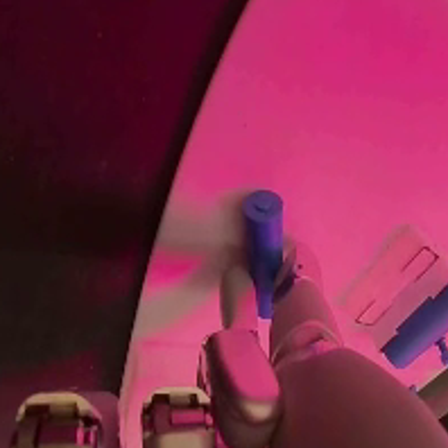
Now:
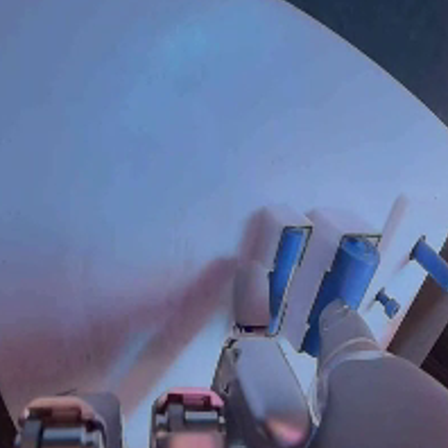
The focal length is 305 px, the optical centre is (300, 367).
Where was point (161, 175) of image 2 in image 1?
[374, 155]
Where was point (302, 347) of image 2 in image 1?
[385, 348]
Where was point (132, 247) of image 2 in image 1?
[328, 192]
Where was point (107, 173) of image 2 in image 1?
[347, 126]
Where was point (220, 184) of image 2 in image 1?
[400, 188]
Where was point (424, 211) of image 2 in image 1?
out of view
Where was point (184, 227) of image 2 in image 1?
[364, 203]
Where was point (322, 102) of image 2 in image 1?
out of view
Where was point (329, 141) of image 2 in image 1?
out of view
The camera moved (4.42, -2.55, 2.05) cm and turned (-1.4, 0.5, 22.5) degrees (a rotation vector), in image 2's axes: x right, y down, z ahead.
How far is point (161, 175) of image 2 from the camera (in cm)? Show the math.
Same point in image 1: (374, 155)
Lens distortion: too large to triangulate
Depth ≈ 8.4 cm
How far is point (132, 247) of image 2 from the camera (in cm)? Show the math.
Same point in image 1: (328, 192)
Lens distortion: too large to triangulate
Depth ≈ 9.1 cm
